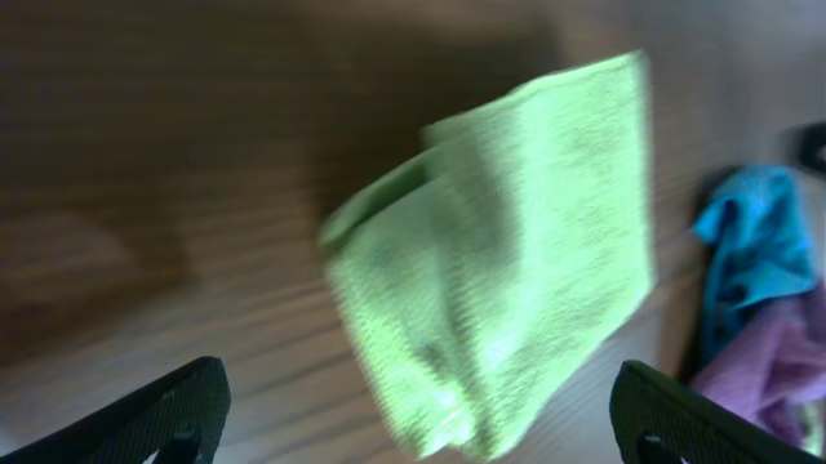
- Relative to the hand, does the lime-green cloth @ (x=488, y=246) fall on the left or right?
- Right
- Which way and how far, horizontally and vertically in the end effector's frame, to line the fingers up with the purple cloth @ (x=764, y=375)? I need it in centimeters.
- Right 26.2 cm, down 16.1 cm
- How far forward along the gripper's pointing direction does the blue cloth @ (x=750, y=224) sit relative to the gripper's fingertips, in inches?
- Roughly 9.2 in
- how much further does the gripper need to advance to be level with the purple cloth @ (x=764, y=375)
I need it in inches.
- Roughly 6.4 in
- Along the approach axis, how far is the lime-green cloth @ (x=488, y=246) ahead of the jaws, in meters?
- Roughly 0.057 m
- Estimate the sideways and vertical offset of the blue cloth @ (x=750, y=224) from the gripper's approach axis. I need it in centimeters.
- Right 26.9 cm, down 6.9 cm
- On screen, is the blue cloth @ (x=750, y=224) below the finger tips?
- No
